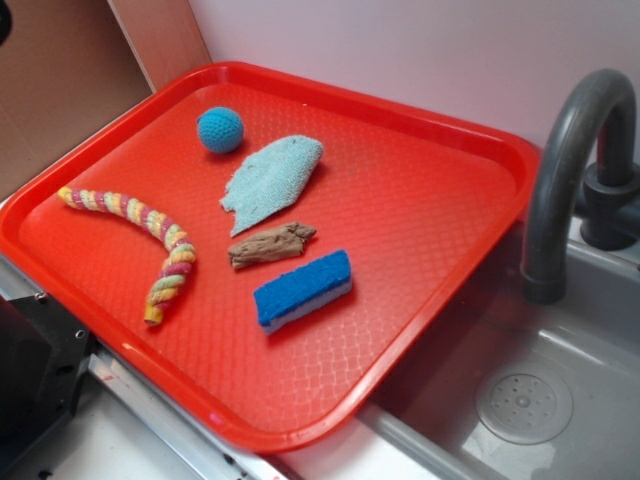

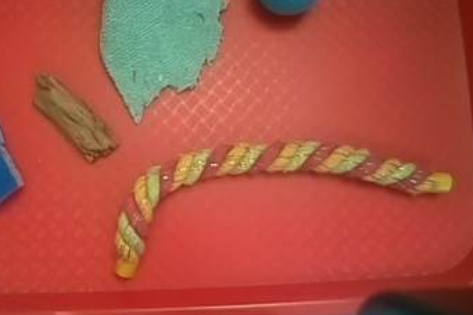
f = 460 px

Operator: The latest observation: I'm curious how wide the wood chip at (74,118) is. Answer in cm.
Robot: 2.3 cm
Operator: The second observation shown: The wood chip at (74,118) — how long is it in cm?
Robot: 6.1 cm
